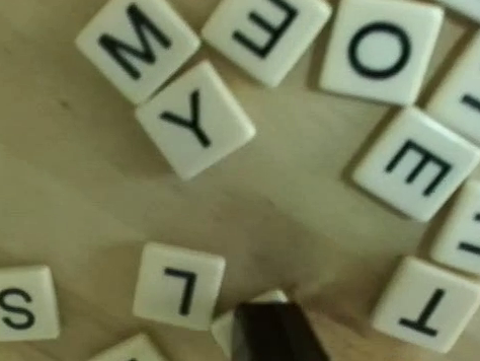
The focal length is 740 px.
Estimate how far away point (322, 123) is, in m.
0.153
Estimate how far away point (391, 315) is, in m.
0.166
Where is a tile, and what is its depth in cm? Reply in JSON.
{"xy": [419, 160], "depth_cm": 15.0}
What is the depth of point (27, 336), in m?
0.183
